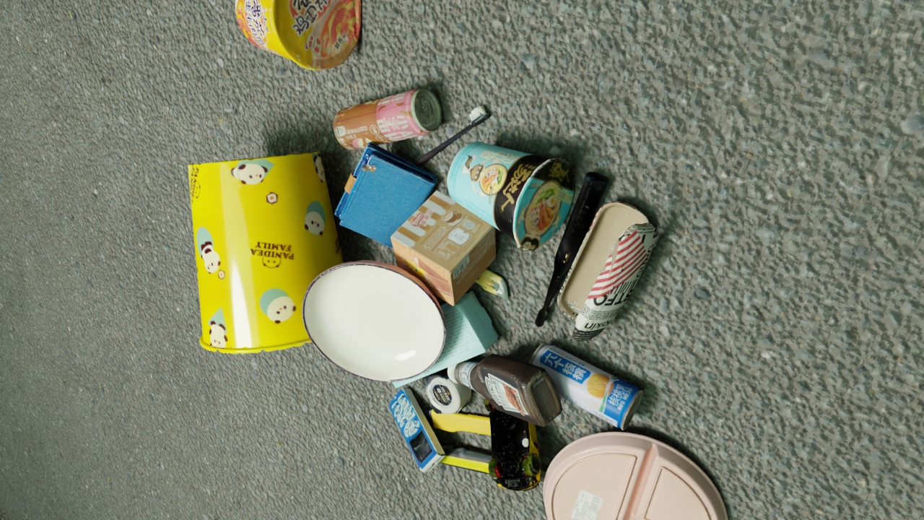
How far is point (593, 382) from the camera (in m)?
0.79
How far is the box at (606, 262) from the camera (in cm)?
75.1
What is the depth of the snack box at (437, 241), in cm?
83.4
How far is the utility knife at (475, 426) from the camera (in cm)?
96.1
